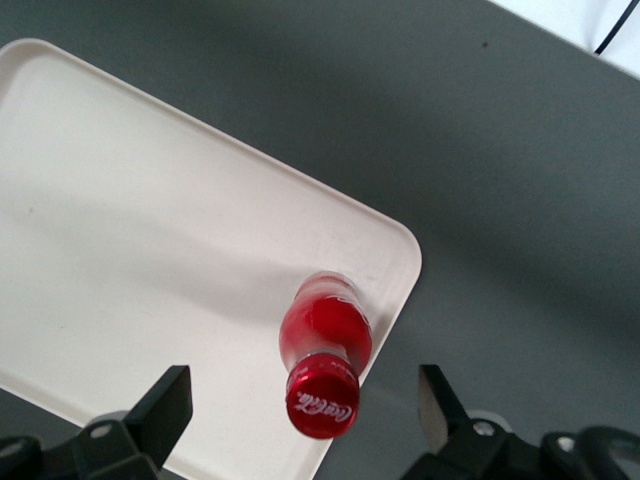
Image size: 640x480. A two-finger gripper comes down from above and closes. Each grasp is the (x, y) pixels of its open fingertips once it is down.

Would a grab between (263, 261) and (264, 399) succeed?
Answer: No

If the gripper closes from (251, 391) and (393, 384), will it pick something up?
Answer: Yes

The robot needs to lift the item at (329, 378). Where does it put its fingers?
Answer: [[268, 378], [376, 370]]

